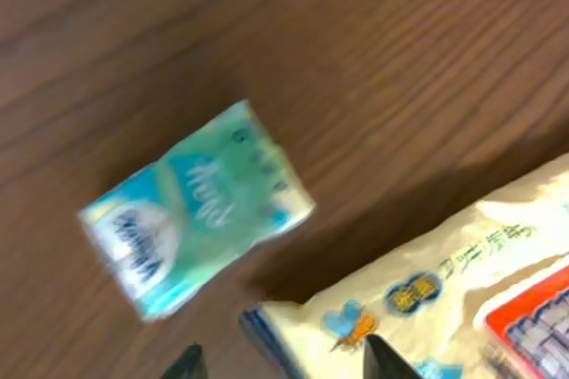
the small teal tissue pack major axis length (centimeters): 7.6
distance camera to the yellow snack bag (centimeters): 15.2
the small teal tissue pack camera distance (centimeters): 15.1
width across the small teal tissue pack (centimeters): 4.6
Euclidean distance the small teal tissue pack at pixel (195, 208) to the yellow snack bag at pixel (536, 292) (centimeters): 12.8
